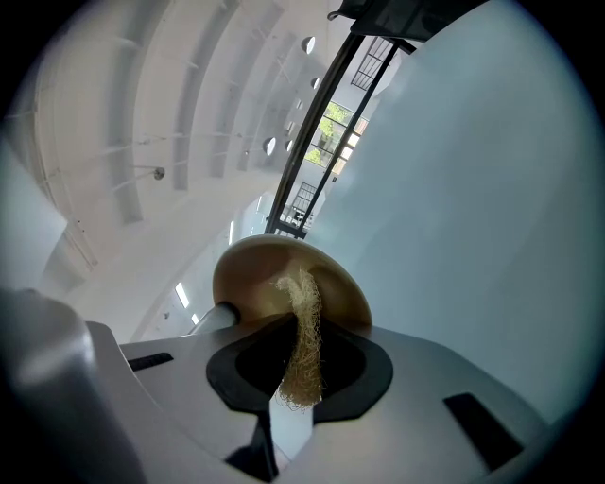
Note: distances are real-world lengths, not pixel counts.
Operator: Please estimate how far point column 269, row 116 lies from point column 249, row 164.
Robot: About 2.0 m
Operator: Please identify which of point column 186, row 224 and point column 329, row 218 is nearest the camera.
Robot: Point column 329, row 218
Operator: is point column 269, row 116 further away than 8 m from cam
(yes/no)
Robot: No
